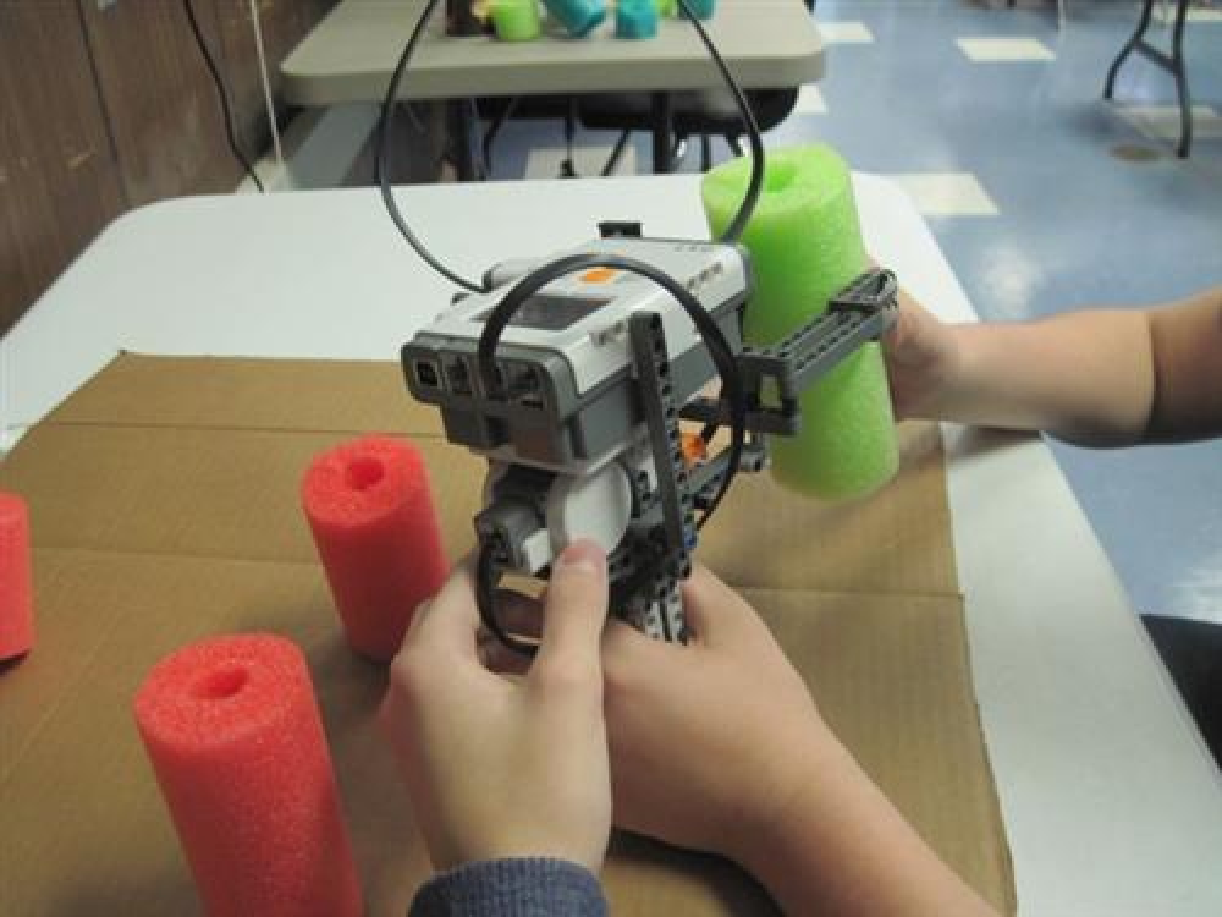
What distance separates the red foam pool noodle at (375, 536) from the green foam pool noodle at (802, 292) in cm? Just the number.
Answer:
22.6
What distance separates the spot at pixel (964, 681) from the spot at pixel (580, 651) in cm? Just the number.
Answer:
22.9
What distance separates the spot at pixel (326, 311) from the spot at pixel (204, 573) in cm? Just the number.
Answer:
30.3
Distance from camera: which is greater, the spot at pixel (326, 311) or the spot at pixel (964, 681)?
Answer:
spot at pixel (326, 311)
